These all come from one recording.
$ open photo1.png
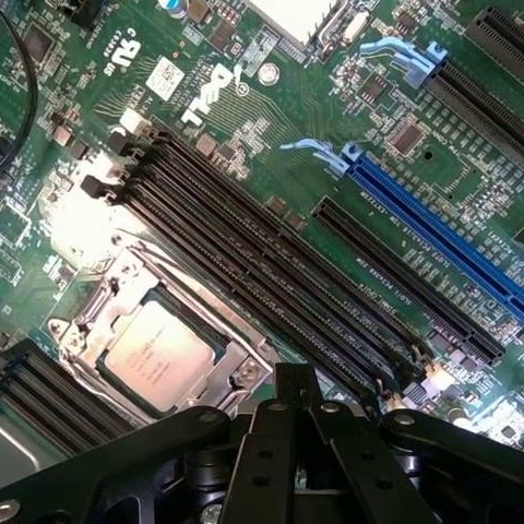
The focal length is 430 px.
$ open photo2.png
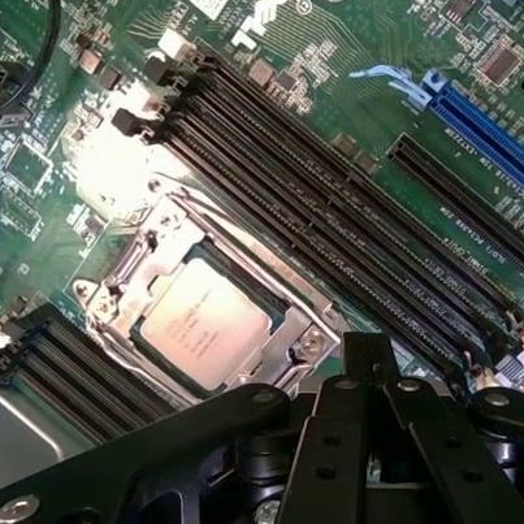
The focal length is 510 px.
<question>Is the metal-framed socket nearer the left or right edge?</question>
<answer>left</answer>
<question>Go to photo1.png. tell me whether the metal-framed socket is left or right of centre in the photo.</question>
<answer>left</answer>
